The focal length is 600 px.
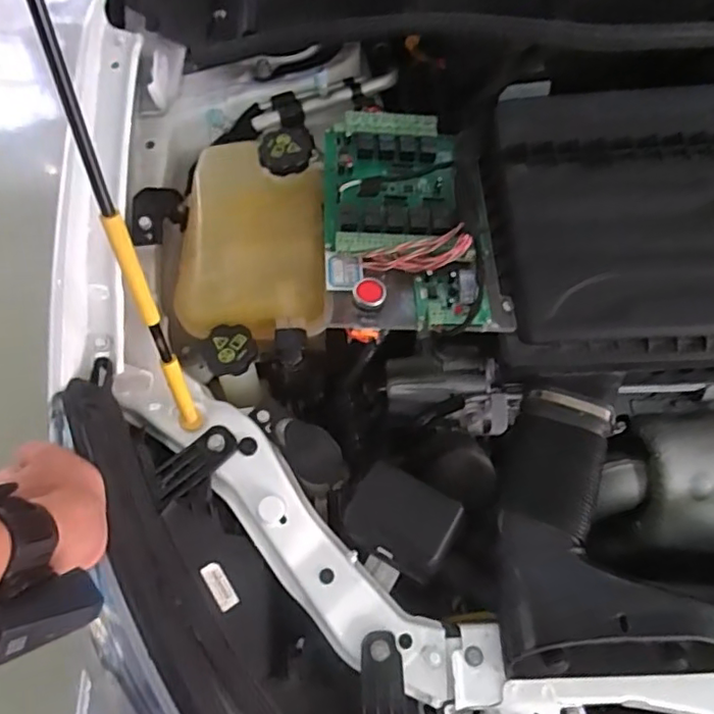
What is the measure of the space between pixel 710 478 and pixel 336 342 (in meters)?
0.40

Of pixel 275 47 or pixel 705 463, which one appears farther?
pixel 275 47

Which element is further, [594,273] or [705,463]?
[705,463]

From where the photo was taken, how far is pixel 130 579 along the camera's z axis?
0.47 m

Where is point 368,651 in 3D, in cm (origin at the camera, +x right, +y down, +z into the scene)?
(0.9, 23.6, 47.9)

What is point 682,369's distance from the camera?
0.54m

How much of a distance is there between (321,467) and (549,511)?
20.2 centimetres

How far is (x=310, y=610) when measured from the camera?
1.658 feet

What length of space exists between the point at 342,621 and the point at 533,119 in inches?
19.13

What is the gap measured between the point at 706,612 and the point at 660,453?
6.66 inches

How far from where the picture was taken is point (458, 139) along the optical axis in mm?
626

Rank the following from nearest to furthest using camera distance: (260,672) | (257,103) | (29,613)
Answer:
(29,613)
(260,672)
(257,103)

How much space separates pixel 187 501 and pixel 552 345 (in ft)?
1.14

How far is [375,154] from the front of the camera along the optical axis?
59.6cm

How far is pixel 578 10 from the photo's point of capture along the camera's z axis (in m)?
0.66

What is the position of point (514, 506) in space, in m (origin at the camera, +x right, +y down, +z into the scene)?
(0.135, 0.128, 0.513)

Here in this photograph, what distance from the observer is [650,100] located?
1.827ft

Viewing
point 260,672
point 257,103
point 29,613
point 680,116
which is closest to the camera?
point 29,613

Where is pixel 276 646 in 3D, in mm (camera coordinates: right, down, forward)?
(-68, 246, 507)

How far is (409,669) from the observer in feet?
1.57

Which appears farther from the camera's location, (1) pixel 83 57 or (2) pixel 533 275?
(1) pixel 83 57

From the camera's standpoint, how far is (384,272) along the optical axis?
534 millimetres

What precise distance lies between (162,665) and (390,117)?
1.774 feet
